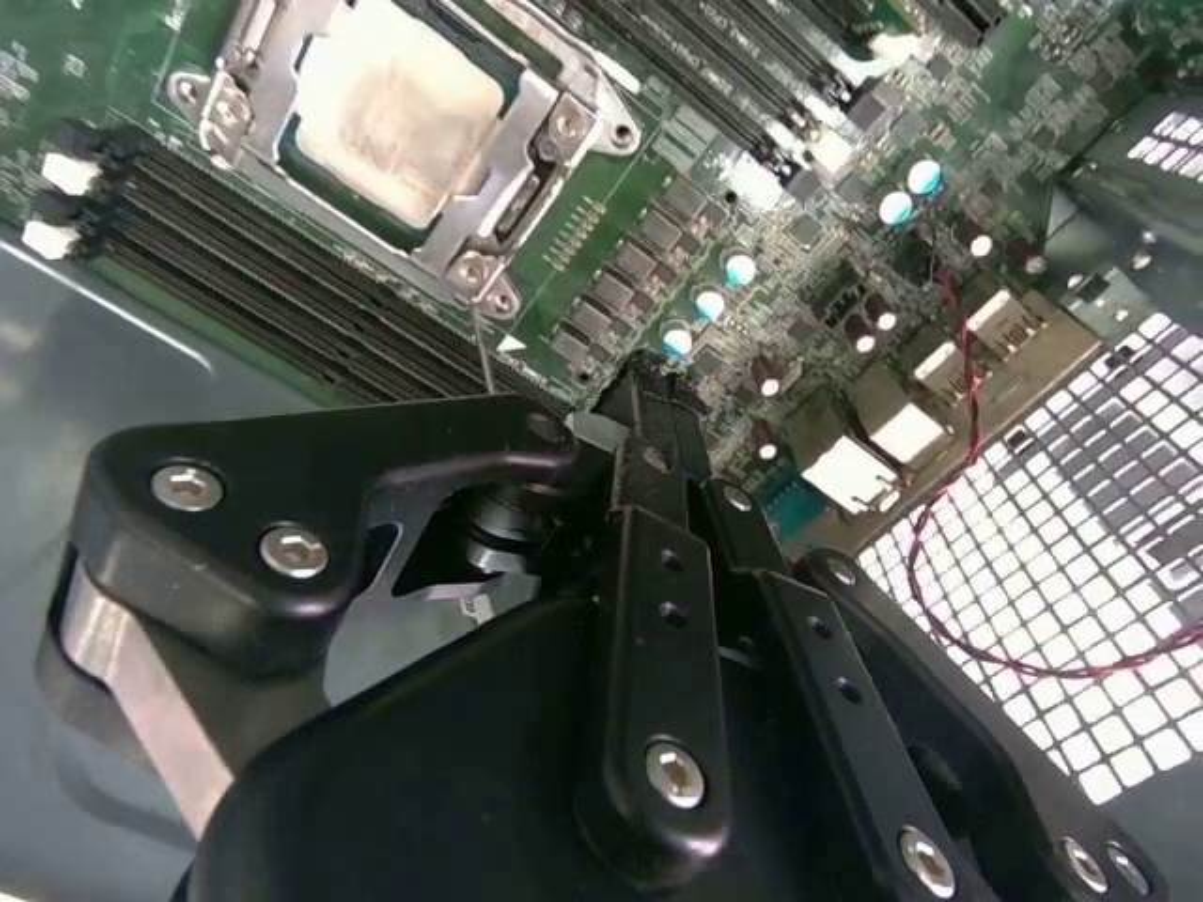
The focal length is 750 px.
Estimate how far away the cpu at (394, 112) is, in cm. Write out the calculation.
Actual size: about 4.3 cm
Opposite edges: (346, 185), (444, 38)
Apparent size = sqrt((444 - 346)^2 + (185 - 38)^2) = 177 px
Depth = focal length * actual size / apparent size = 750 * 4.3 / 177 = 18.2 cm
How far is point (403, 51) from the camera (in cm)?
17.1
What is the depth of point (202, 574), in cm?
6.4
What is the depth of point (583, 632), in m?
0.083
